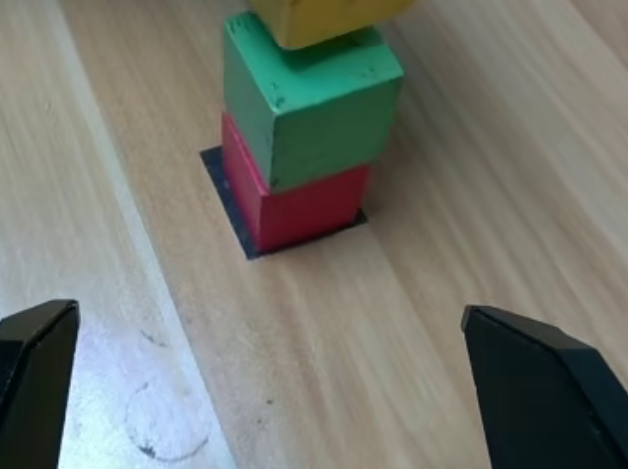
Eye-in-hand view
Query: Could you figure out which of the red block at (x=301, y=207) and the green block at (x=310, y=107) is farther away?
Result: The red block
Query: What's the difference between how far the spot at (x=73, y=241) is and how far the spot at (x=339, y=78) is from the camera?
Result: Approximately 48 mm
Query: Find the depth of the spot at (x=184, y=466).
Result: Approximately 211 mm
